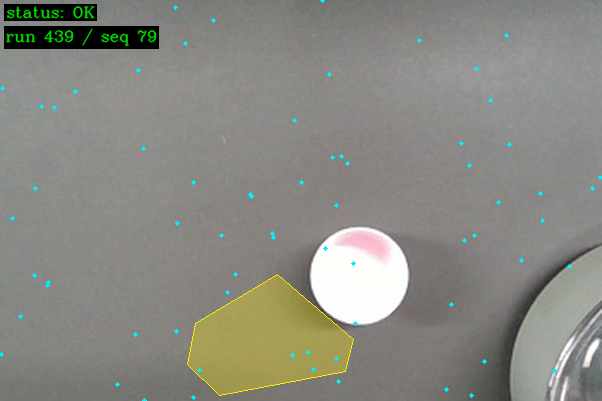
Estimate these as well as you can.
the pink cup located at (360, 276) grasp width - 79 mm
